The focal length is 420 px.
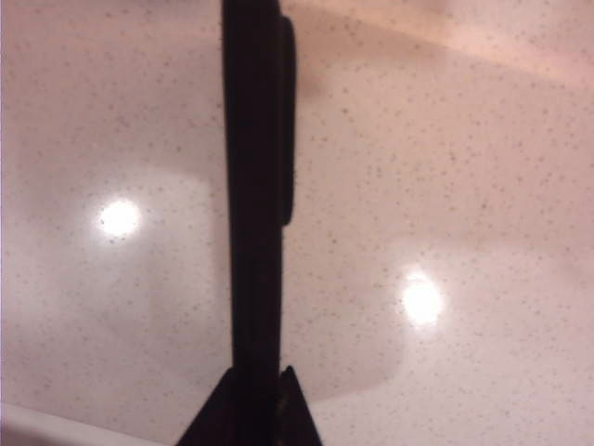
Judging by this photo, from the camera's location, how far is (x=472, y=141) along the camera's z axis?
147 mm

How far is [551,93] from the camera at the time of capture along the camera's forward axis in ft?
0.461

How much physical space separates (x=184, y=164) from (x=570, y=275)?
0.500 ft

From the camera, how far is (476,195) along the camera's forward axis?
0.153 meters

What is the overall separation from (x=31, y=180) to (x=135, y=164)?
0.130 feet

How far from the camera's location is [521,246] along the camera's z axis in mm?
160

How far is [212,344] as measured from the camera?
7.04 inches

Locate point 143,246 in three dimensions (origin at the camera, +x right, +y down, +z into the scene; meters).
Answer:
(-0.061, 0.010, 0.163)

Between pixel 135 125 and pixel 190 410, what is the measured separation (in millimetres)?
127

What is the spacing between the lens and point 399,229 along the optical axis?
159 millimetres

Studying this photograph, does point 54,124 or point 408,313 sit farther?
point 408,313

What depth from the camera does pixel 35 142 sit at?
0.150 m

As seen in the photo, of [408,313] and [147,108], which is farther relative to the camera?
[408,313]

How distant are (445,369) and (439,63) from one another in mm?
123

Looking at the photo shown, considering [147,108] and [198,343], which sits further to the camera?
[198,343]

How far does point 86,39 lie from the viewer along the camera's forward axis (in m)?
0.138

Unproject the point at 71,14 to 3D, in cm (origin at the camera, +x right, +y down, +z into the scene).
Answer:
(-7.4, -6.6, 13.6)

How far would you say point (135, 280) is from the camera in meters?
0.169

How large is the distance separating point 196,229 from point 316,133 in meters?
0.058

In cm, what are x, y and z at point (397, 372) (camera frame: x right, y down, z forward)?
(4.1, 6.5, 18.2)

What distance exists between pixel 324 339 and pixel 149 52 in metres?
0.126
